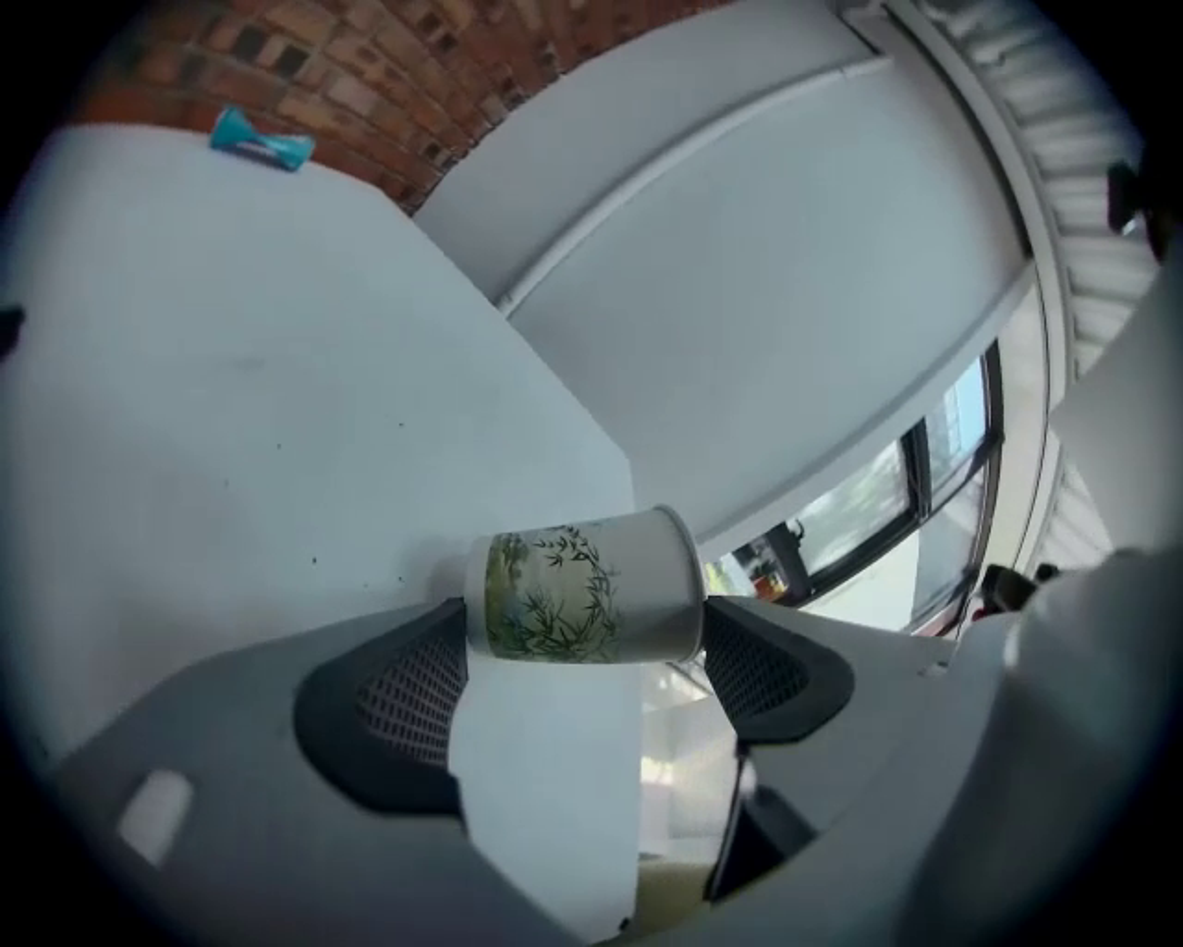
the cup est. width (centimeters) ... 4
